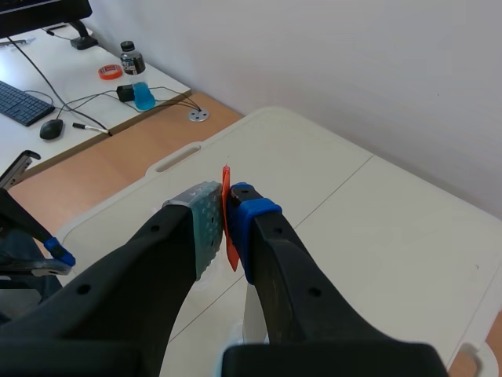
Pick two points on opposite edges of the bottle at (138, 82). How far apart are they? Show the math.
Real size ≈ 22.6 cm
Edges: (125, 41), (148, 109)
Size in the image = sqrt((148 - 125)^2 + (109 - 41)^2) = 72 px
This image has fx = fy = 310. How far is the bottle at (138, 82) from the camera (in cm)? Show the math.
Depth = focal length * real size / size in the image = 310 * 22.6 / 72 = 97.3 cm
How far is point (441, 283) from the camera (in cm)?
41.8
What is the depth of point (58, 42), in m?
1.452
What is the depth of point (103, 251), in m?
0.460
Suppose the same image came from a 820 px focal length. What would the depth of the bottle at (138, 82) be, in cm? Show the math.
Depth = focal length * real size / size in the image = 820 * 22.6 / 72 = 257.4 cm
